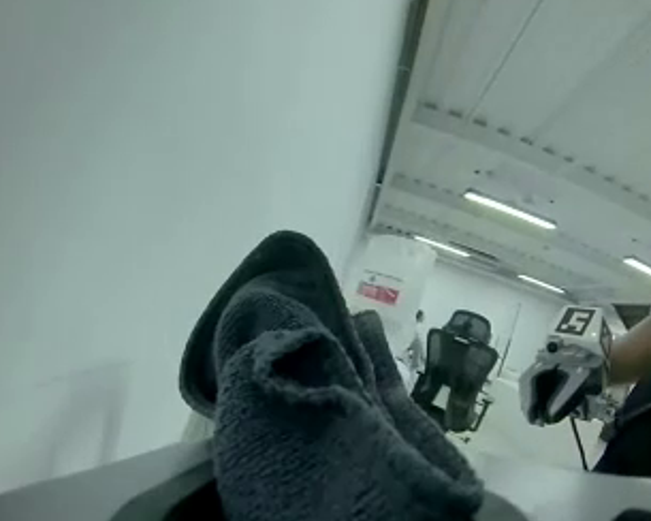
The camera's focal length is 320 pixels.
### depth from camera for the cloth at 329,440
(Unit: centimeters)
around 6.4cm

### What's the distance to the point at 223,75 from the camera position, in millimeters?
around 234mm

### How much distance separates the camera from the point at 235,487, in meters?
around 0.061m

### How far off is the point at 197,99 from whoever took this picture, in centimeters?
around 21.5cm

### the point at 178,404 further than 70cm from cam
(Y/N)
N

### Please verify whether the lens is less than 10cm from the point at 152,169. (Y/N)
N

